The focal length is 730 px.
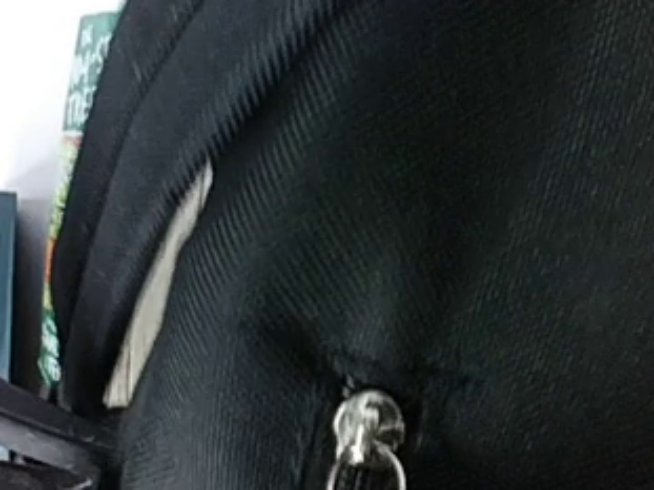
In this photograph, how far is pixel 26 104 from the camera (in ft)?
1.703

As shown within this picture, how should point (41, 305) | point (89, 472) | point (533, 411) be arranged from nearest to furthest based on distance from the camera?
point (533, 411) → point (89, 472) → point (41, 305)

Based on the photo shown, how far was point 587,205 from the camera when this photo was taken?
0.296ft

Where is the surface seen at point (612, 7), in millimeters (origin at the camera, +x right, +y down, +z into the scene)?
(37, -31, 87)

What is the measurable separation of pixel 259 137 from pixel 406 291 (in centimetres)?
3.0

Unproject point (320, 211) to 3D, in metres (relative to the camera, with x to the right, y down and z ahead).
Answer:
(-0.001, -0.005, 0.100)

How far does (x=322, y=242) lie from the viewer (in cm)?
10.0

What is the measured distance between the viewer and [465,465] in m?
0.098

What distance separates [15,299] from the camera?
0.407 meters

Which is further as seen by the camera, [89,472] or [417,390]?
[89,472]

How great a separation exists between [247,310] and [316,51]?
37 mm

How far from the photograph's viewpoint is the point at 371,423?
0.322 ft

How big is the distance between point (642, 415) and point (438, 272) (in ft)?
0.110

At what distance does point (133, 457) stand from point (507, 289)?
7.0cm

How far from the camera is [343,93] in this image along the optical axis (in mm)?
97

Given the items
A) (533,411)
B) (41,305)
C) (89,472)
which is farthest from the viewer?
(41,305)

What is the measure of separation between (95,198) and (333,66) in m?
0.054

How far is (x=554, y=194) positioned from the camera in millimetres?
92

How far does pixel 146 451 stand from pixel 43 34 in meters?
0.461

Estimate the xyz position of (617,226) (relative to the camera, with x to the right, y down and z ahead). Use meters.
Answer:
(0.037, -0.002, 0.089)

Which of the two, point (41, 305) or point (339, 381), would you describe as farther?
point (41, 305)

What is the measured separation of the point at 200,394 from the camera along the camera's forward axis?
0.107 metres

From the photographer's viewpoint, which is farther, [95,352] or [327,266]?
[95,352]
